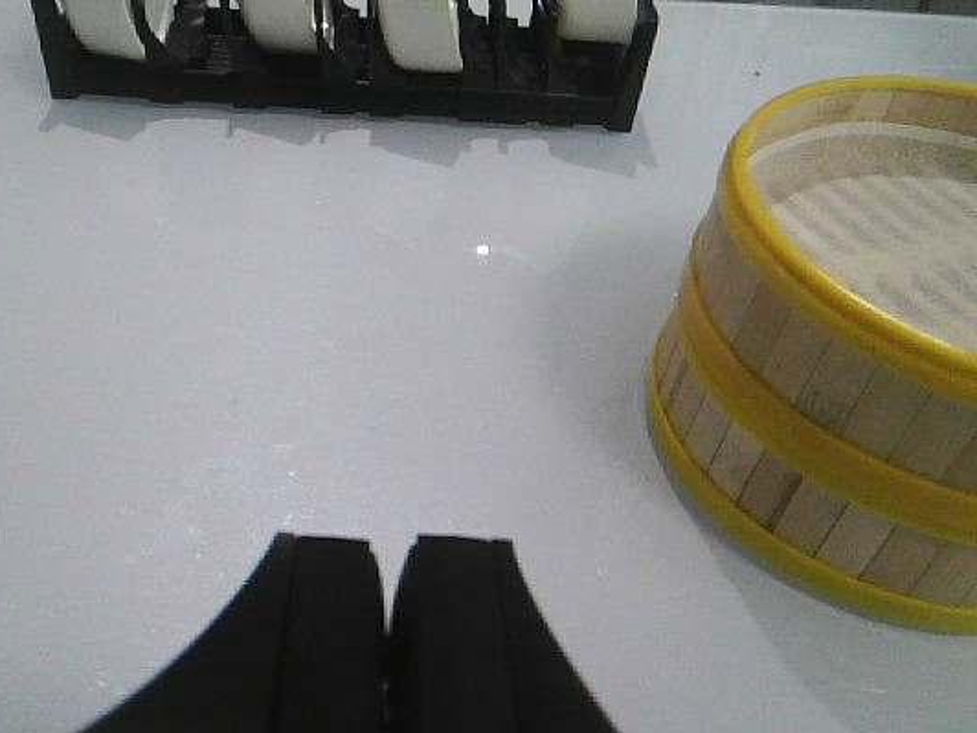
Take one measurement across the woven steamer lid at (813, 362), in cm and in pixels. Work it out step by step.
Actual span: about 20.7 cm
Edges: (813, 85), (813, 585)
Span in the image = 585 - 85 = 500 px
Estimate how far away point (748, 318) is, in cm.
35.0
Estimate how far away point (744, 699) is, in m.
0.344
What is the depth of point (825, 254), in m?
0.378
